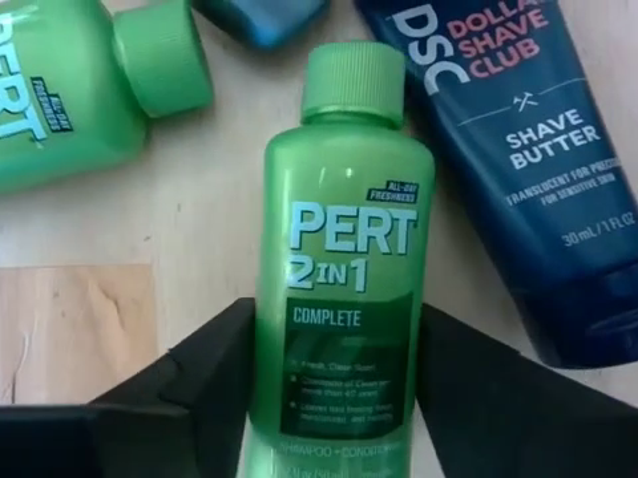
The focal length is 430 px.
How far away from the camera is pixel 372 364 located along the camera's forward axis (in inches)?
3.43

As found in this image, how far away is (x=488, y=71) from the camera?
0.337 ft

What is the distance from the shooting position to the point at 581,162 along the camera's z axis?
0.10 meters

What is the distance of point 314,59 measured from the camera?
9.7 cm

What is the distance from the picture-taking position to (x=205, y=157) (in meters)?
0.12

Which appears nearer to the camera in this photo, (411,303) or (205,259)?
(411,303)

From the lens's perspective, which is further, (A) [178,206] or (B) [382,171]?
(A) [178,206]

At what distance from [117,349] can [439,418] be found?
8.5 cm

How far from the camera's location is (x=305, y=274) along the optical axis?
3.40 inches

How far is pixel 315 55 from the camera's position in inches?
3.82

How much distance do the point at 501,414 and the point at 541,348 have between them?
46 millimetres

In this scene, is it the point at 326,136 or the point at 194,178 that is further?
the point at 194,178

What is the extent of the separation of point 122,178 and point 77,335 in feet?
0.15

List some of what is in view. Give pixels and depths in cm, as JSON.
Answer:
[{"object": "bright green little bottle", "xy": [347, 239], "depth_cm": 8.6}, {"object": "dark shave-butter tube", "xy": [540, 173], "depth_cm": 9.9}]

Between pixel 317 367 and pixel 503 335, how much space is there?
0.211 ft

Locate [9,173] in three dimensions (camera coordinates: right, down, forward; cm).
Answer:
(-7.3, -1.5, 9.6)

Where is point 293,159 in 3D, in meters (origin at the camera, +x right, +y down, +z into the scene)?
(-0.005, -0.016, 0.088)

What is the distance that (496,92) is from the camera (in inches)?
4.01
